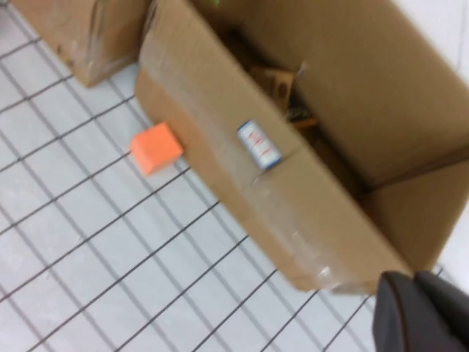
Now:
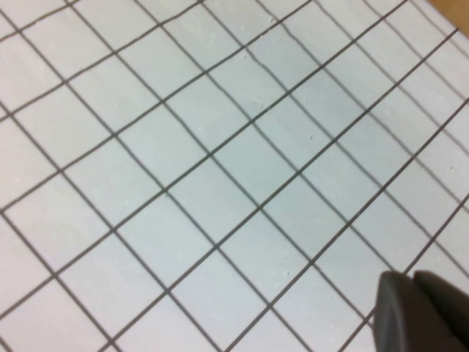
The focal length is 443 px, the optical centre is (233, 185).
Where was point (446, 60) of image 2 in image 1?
[236, 273]
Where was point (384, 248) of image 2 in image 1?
out of view
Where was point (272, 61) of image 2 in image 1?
[78, 287]
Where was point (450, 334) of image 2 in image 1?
on the gripper
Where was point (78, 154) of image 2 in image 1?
out of view
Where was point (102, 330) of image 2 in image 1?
out of view
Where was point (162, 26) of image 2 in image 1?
out of view
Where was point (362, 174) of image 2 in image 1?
out of view
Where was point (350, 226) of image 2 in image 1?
out of view
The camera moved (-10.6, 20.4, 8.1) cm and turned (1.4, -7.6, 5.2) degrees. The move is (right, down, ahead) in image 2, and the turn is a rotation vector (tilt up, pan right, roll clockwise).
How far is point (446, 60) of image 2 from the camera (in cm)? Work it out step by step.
Match in image 1: (236, 273)
Lens distortion: small
Without the rotation = (236, 273) rotated by (-1.4, 7.6, -5.2) degrees = (304, 282)
Shift in y = 282 - 60 = 222 px
Pixels from centre = 282 - 185 = 97 px
Depth = (focal length * move down - pixels from centre * move ahead) / shift = (443 * 20.4 - 97 * 8.1) / 222 = (9037.2 - 785.7) / 222 = 8251.5 / 222 = 37.2 cm
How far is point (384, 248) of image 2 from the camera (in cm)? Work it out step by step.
Match in image 1: out of view, so can't triangulate
Estimated depth: about 30.6 cm
